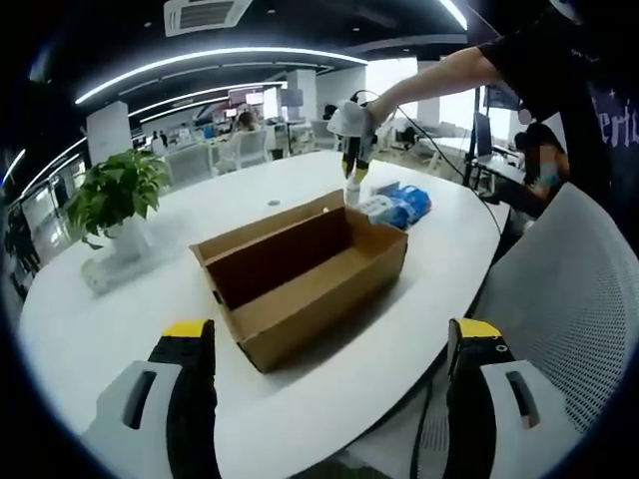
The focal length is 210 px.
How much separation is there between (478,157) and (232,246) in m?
1.05

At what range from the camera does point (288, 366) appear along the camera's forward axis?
236mm

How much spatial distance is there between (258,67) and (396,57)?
381.3 centimetres

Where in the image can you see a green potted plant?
(112, 197)

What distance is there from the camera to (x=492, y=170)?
27.15 inches

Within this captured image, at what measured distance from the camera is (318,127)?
2932 millimetres

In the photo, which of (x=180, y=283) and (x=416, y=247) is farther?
(x=416, y=247)

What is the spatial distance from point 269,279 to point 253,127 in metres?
2.42

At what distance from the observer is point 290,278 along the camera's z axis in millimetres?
376

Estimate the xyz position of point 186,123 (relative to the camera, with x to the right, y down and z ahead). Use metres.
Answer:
(-4.180, -3.177, 4.574)

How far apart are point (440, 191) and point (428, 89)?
51.0cm

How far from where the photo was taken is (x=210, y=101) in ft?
15.19

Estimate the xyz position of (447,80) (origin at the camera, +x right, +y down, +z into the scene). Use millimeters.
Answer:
(220, -279, 269)

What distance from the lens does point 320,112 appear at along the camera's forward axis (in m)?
6.21

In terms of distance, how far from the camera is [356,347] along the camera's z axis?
0.26m

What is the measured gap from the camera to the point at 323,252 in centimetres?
42.1

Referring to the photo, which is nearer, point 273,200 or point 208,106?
point 273,200

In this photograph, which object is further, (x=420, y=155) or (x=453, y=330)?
(x=420, y=155)
